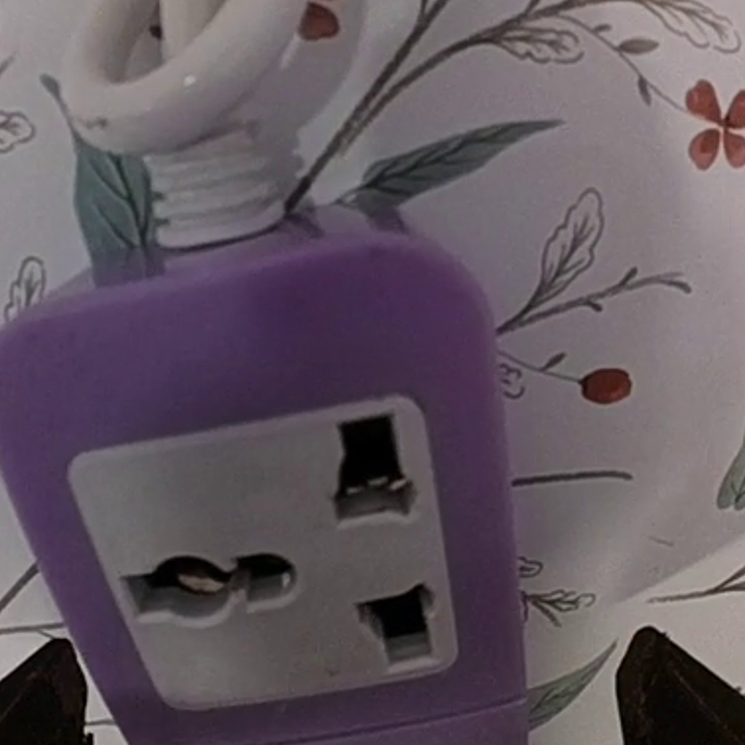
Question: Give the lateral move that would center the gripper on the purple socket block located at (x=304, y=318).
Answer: Left by 5 millimetres

